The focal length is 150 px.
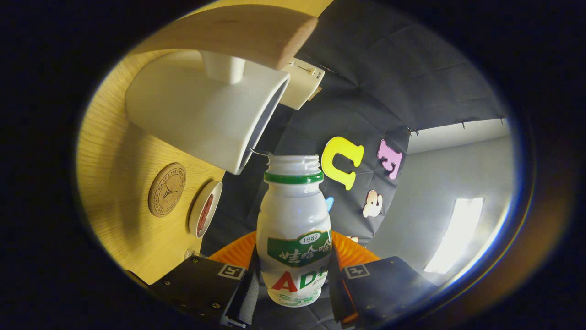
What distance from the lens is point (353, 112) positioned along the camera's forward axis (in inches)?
37.45

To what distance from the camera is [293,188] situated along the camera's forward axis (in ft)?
0.295

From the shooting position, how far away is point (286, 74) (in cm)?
6.3

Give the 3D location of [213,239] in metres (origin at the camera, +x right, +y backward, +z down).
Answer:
(-0.474, -0.675, 0.443)

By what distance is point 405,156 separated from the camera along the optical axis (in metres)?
1.236

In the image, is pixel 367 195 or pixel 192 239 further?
pixel 367 195

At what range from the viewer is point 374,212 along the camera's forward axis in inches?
41.51

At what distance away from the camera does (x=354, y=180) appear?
38.20 inches

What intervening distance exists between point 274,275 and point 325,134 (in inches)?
34.83

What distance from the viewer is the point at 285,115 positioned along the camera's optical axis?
0.785m

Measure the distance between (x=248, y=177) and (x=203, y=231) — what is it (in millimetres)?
427

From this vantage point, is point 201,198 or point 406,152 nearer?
point 201,198

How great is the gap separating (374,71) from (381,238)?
197.2cm

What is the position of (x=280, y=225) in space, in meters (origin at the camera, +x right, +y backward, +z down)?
(-0.010, -0.087, 0.039)

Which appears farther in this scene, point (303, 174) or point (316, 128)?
point (316, 128)

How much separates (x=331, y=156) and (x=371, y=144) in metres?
0.411

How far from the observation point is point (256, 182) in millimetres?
745
